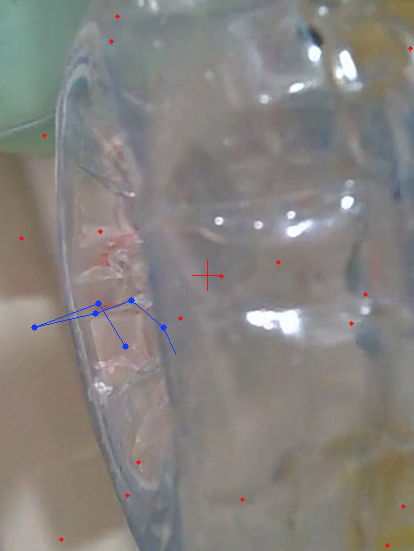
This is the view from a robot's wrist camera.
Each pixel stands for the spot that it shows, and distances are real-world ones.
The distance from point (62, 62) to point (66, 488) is 369 millimetres.
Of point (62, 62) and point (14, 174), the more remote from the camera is point (14, 174).
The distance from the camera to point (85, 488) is 551 millimetres.
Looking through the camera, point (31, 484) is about 514 millimetres away.
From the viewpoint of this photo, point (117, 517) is 562 millimetres away.
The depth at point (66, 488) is 538 millimetres.
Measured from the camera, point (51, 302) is 629 millimetres away.
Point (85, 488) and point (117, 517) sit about 43 millimetres from each other.
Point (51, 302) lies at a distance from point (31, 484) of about 191 millimetres.
